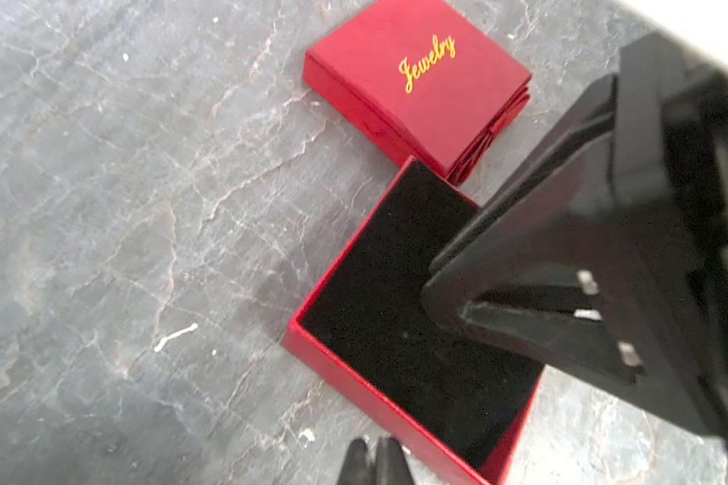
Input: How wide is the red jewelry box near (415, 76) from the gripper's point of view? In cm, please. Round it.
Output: Approx. 9 centimeters.
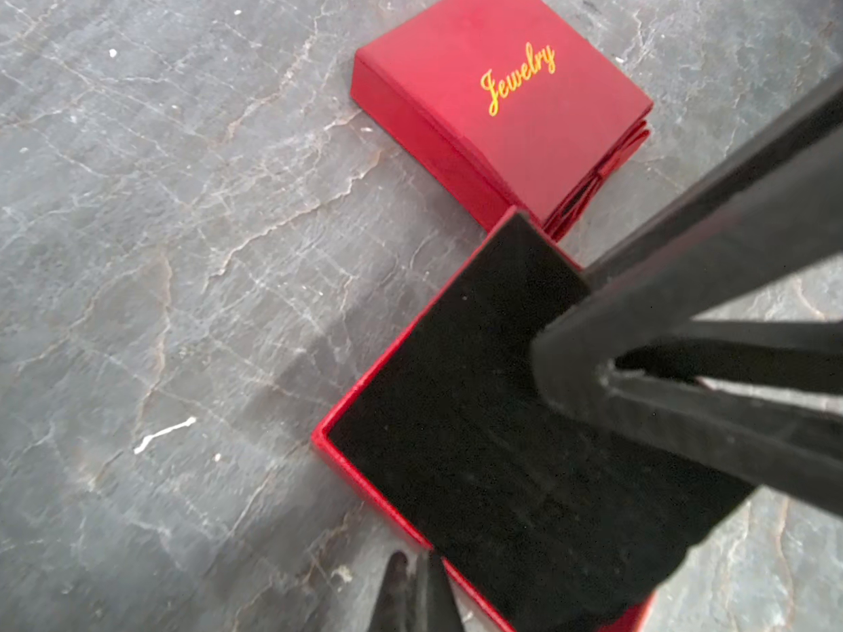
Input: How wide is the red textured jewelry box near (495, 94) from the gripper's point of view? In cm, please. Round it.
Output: Approx. 9 centimeters.
